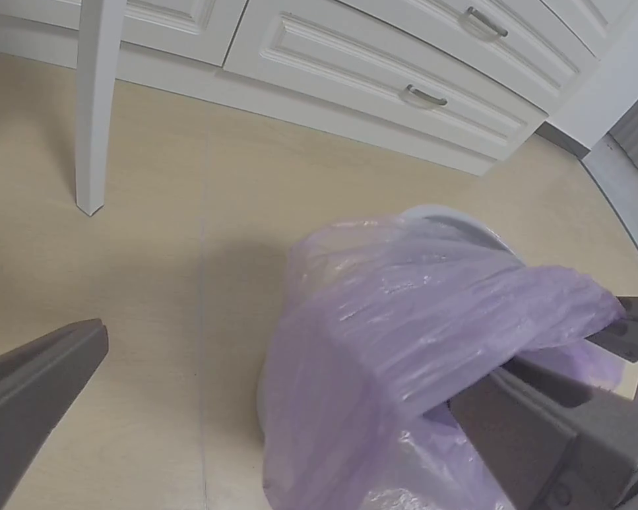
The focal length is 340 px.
What depth does the camera see pixel 534,149 at?
150.6 centimeters
Next: pixel 251,423 or pixel 312,32, which is closer to the camera?
Pixel 251,423
Distance of pixel 454,138 from the lens?
77.6 centimeters
Of the two, pixel 178,466 and pixel 294,36, which is closest to the camera?
Pixel 178,466
How far away does pixel 163,218 sit from the point where this was shot?
41.8 centimeters
